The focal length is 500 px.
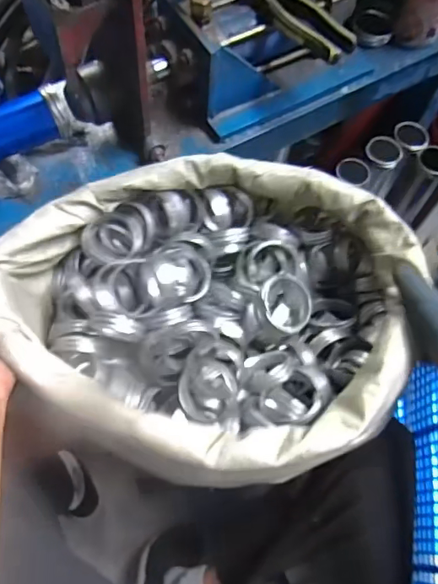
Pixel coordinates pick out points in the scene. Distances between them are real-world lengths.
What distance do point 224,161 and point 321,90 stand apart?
0.228 m

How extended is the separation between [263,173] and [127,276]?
181mm

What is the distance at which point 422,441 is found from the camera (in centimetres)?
65.4

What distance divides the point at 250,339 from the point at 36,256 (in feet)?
0.782

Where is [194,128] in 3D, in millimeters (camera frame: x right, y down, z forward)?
(-32, -203, 638)

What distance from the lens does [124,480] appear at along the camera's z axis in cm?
91.7

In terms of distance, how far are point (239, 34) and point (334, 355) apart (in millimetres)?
379

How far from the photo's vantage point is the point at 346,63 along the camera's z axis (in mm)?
700

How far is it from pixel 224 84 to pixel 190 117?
0.063 metres

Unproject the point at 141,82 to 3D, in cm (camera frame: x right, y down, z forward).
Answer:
(-8.1, -21.4, 52.5)

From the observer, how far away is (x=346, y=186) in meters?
0.525

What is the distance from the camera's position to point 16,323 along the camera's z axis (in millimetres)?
441

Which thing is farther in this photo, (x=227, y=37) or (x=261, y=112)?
(x=261, y=112)

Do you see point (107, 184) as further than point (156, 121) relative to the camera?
No

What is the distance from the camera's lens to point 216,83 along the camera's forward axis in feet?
1.921

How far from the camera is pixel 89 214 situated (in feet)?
1.709

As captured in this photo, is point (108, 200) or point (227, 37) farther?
point (227, 37)

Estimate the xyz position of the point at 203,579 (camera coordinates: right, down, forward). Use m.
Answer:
(-0.022, 0.398, 0.665)

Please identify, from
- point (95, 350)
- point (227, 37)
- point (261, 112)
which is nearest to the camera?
point (95, 350)

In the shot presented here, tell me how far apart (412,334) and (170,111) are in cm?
40.2

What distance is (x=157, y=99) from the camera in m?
0.663

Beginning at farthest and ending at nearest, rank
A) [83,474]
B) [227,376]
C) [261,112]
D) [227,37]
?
[83,474], [261,112], [227,37], [227,376]

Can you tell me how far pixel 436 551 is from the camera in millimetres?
607
